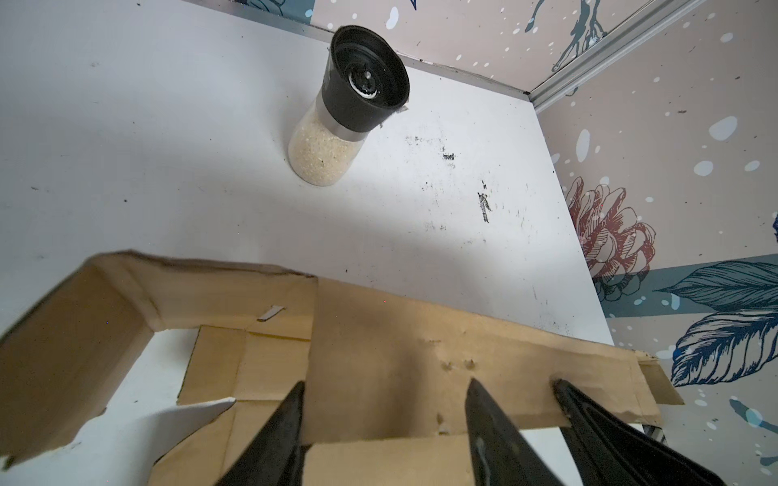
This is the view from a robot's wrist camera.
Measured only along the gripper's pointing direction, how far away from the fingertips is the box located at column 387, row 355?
0.011 metres
